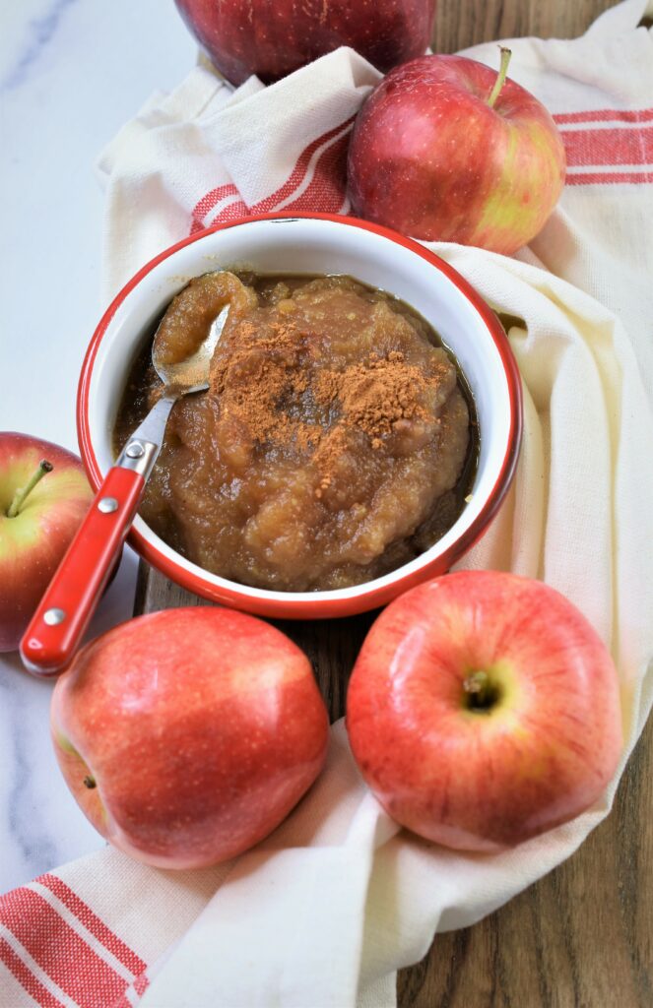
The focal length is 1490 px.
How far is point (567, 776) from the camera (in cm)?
40.1
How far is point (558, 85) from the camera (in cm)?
54.7
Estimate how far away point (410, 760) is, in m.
0.407
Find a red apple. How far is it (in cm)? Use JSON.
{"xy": [189, 732], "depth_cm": 41.4}
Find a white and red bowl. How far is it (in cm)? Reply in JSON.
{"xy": [314, 256], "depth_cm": 48.6}
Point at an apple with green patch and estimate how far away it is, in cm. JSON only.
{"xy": [484, 710], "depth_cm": 41.0}
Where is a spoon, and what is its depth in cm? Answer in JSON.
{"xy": [111, 517], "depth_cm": 42.7}
